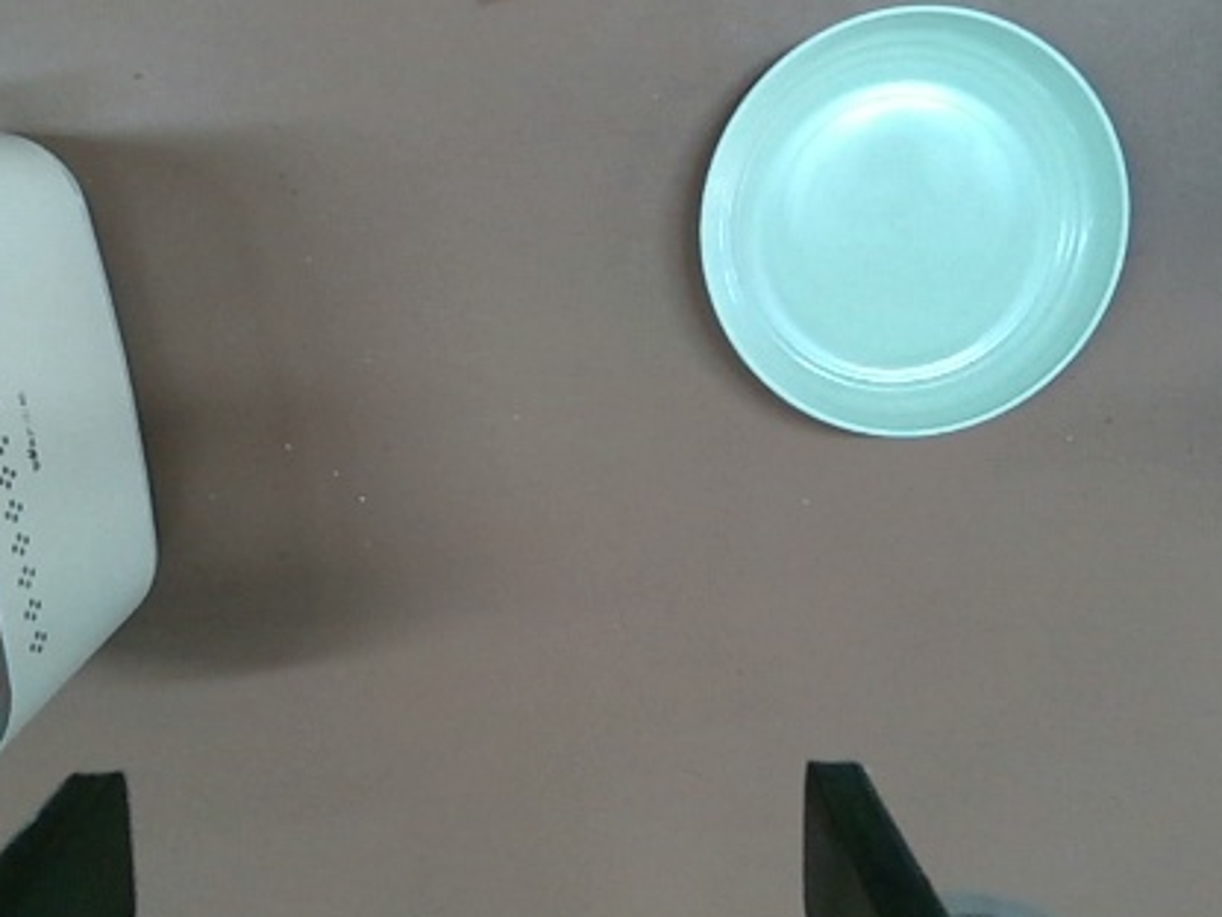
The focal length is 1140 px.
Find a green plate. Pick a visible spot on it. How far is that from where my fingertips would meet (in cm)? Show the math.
Where the fingertips would meet: pixel (475, 793), depth ≈ 16.4 cm
Green plate: pixel (920, 201), depth ≈ 54.2 cm
Ahead = object depth - fingertip depth = 54.2 - 16.4 = 37.8 cm
Right of the fingertips ≈ 18.9 cm
Down from the fingertips ≈ -13.9 cm
Total distance = sqrt(ahead^2 + right^2 + down^2) = sqrt(37.8^2 + 18.9^2 + (-13.9)^2) = 44.5 cm
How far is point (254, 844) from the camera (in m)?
0.615
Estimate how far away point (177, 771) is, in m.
0.608
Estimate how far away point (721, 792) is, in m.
0.605
